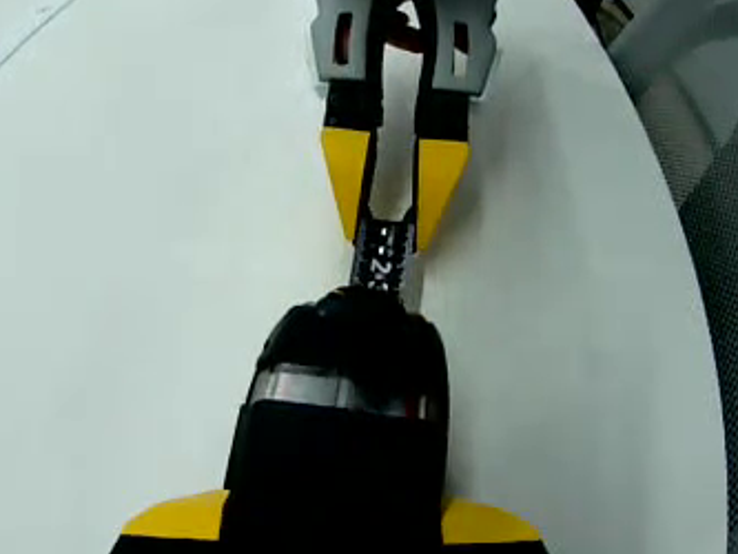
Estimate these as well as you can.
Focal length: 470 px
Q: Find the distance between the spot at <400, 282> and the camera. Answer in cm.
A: 18.4 cm
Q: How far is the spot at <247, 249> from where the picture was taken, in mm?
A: 208 mm
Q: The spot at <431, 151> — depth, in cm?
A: 18.3 cm
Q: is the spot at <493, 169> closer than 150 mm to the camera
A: no
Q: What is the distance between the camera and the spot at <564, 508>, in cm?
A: 15.1 cm
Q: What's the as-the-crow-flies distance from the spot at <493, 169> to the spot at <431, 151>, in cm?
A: 7.8 cm
